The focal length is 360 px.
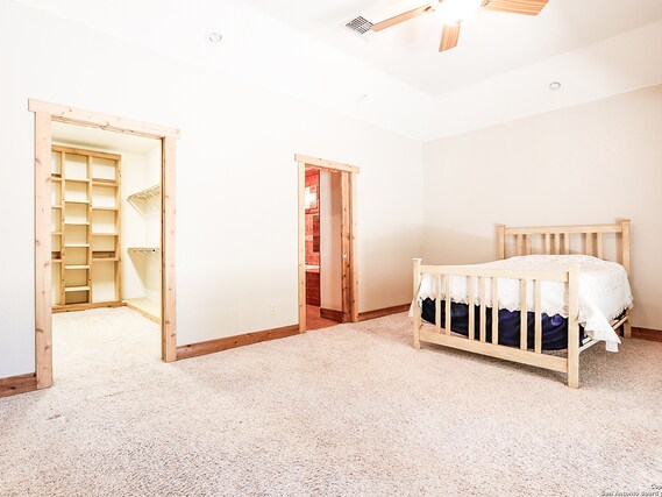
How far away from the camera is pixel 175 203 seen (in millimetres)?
3144

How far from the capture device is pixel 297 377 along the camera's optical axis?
2.72m

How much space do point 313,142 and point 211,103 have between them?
4.15 feet

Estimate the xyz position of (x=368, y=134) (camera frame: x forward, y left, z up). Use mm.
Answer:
(4889, -499, 1535)

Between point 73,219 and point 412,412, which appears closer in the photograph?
point 412,412

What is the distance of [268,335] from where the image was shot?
149 inches

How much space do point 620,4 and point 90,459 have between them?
15.9 feet

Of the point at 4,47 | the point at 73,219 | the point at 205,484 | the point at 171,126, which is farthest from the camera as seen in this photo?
the point at 73,219

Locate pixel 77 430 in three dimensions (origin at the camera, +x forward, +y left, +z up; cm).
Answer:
(194, 137, -98)

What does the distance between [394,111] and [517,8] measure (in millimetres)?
2455

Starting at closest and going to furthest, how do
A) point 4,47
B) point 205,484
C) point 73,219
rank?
1. point 205,484
2. point 4,47
3. point 73,219

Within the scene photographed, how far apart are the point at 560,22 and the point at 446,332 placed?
2984mm

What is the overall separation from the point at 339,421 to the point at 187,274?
194cm

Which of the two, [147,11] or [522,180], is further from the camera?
[522,180]

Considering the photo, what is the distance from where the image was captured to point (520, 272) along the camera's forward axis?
108 inches

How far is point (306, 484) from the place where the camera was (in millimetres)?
1485

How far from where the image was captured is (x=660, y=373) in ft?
9.17

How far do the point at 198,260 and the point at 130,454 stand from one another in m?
1.83

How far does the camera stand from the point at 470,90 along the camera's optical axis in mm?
4690

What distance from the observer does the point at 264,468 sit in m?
1.60

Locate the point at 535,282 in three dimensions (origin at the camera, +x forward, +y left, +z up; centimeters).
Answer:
(266, -149, -25)

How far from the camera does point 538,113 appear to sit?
4.58m

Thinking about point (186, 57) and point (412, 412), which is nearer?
point (412, 412)
